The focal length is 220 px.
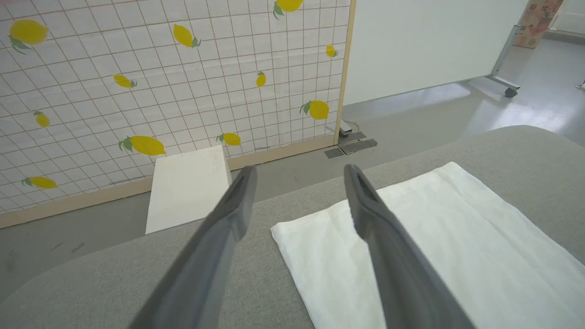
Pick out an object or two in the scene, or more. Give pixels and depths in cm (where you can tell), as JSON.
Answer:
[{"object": "white board", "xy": [187, 187], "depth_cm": 66.3}, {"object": "lemon-patterned partition", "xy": [160, 82], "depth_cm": 60.0}, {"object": "white cloth", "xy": [434, 255]}]

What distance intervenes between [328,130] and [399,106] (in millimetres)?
554

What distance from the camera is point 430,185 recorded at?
35.3cm

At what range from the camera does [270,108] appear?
76.7 centimetres

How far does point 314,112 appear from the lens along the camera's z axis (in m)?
0.83

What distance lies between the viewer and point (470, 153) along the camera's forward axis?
422mm

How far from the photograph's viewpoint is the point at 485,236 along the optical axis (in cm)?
28.2

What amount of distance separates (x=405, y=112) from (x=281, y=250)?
3.739 feet

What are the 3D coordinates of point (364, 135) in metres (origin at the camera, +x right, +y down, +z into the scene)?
(0.344, -0.098, 1.042)

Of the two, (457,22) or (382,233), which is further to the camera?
(457,22)

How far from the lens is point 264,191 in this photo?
83.2 centimetres

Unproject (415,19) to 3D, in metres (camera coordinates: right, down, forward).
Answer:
(0.510, -0.563, 0.899)

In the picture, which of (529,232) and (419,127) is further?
(419,127)

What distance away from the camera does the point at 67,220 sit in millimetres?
756

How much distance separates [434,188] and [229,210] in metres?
0.36

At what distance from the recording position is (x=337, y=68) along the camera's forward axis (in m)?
0.75

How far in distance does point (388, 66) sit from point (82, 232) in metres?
1.35

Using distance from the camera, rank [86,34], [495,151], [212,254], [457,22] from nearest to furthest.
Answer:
[212,254], [495,151], [86,34], [457,22]
